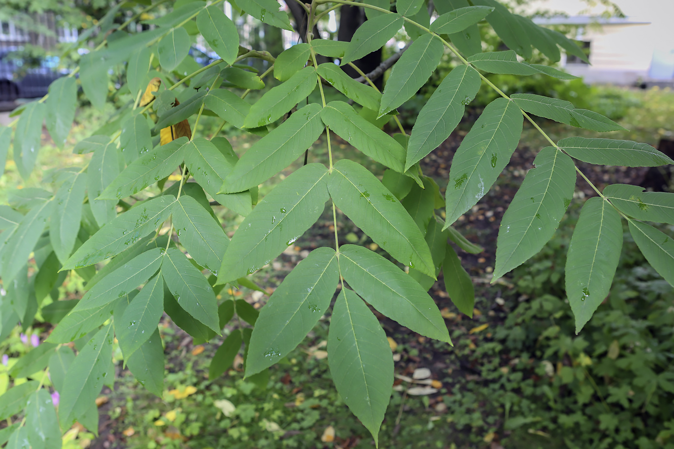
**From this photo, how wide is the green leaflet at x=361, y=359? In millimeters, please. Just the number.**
39

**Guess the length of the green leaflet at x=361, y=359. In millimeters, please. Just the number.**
105

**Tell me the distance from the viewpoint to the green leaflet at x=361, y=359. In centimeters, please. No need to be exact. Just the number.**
36

